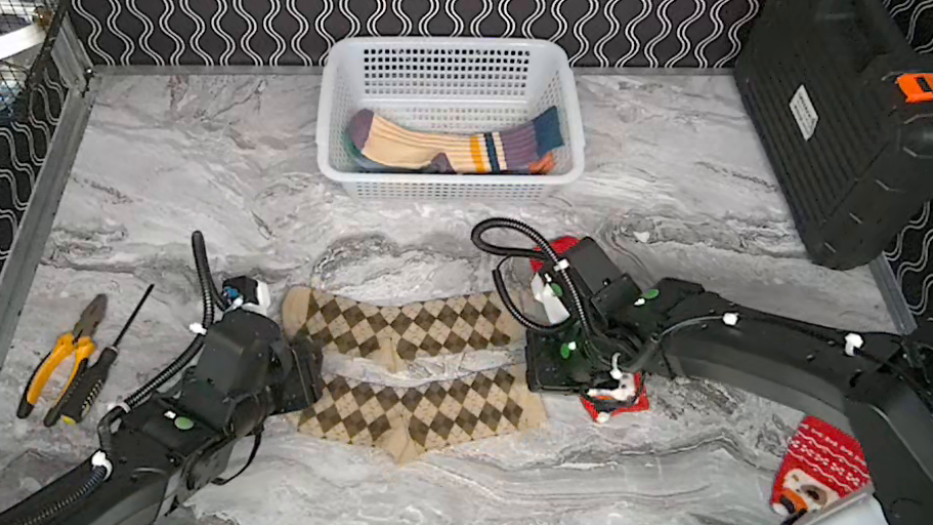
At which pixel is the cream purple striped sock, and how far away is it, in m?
(372, 138), 1.104 m
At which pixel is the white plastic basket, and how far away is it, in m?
(413, 119), 1.158 m
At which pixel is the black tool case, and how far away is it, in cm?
(834, 113), 93.5 cm
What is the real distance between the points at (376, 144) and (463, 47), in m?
0.253
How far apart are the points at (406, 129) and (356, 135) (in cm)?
8.5
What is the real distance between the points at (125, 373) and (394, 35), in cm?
63.1
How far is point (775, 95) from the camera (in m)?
1.072
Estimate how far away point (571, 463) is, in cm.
85.4
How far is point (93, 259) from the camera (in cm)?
101.8
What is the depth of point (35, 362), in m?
0.916
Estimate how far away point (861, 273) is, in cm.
100.4
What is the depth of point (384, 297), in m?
0.984
